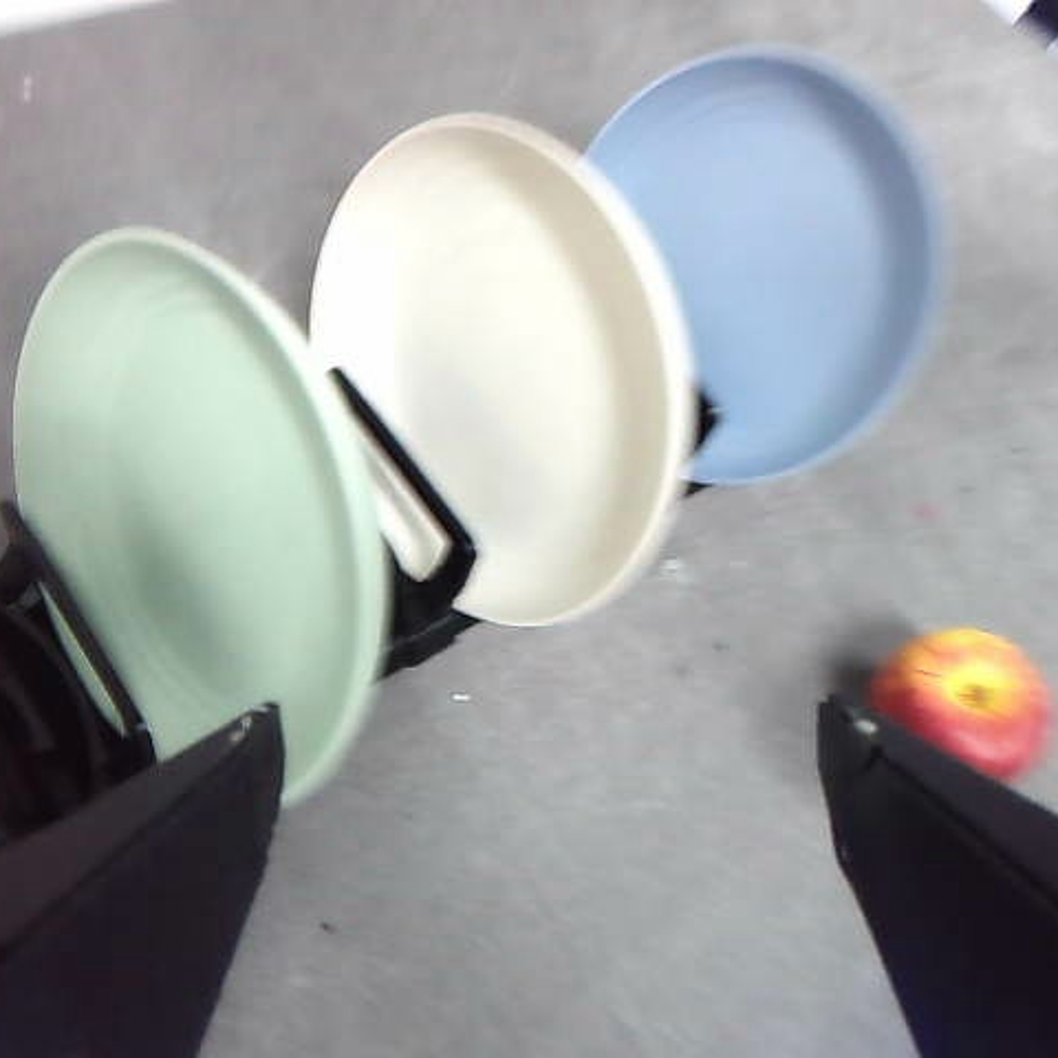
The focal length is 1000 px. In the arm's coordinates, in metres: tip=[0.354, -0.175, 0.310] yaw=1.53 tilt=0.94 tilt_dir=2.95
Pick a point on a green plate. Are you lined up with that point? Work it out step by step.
Green plate: pixel (195, 494)
Spot straight below the gripper: (398, 1022)
Error right in the picture ~ -0.095 m
Error up in the picture ~ 0.162 m
Picture right, in the arm's axes = (cos(yaw), sin(yaw)) = (cos(1.53), sin(1.53)) = (0.041, 0.999)
Picture up, in the arm's axes = (-sin(yaw), cos(yaw)) = (-0.999, 0.041)
Move = error right * picture right + error up * picture up = -0.095 * (0.041, 0.999) + 0.162 * (-0.999, 0.041) = (-0.166, -0.088) m
Target = tip + move = (0.354, -0.175) + (-0.166, -0.088) = (0.188, -0.263) m
Distance to move = sqrt((-0.166)**2 + (-0.088)**2) = 0.188 m
Lined up (within 0.02 m)? 0.188 >= 0.02, so no
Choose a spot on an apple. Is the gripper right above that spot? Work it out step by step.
Apple: pixel (964, 688)
Spot straight below the gripper: (398, 1022)
Error right in the picture ~ 0.227 m
Error up in the picture ~ 0.127 m
Picture right, in the arm's axes = (cos(yaw), sin(yaw)) = (cos(1.53), sin(1.53)) = (0.041, 0.999)
Picture up, in the arm's axes = (-sin(yaw), cos(yaw)) = (-0.999, 0.041)
Move = error right * picture right + error up * picture up = 0.227 * (0.041, 0.999) + 0.127 * (-0.999, 0.041) = (-0.118, 0.232) m
Target = tip + move = (0.354, -0.175) + (-0.118, 0.232) = (0.236, 0.057) m
Distance to move = sqrt((-0.118)**2 + 0.232**2) = 0.260 m
Lined up (within 0.02 m)? 0.260 >= 0.02, so no
